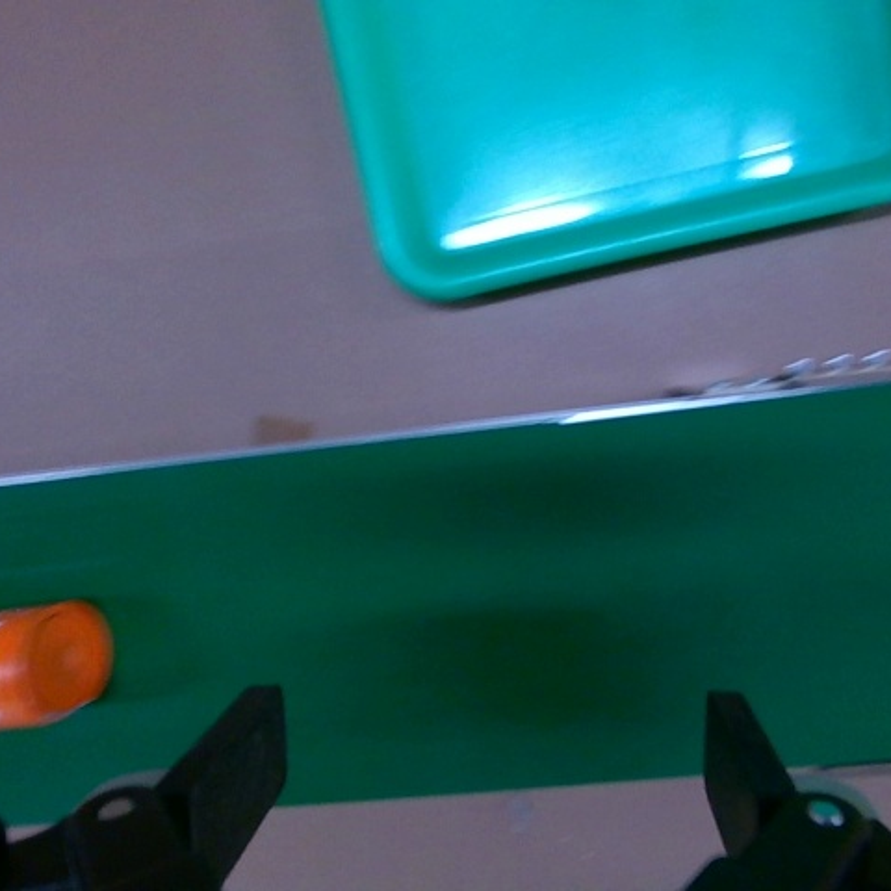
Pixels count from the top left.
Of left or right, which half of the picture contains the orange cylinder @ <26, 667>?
left
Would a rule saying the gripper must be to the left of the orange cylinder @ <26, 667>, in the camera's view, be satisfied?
no
